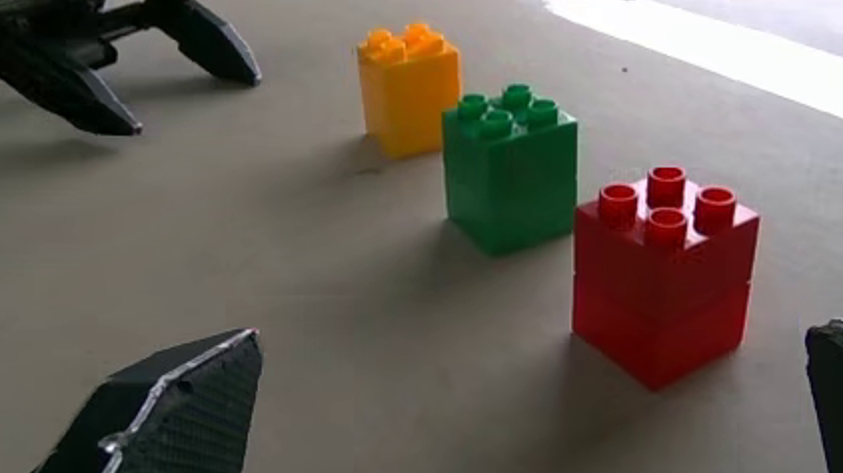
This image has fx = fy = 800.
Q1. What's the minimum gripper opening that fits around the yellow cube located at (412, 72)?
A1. Best guess: 0.038 m.

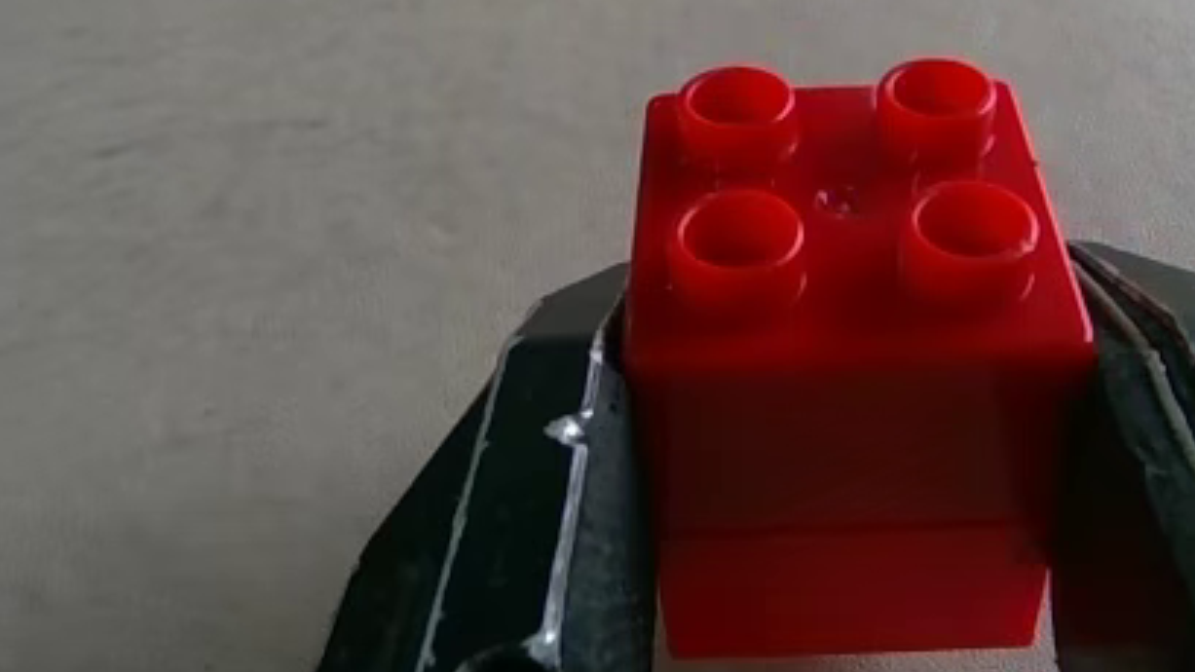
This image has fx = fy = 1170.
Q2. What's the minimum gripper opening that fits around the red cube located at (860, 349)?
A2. Best guess: 0.030 m.

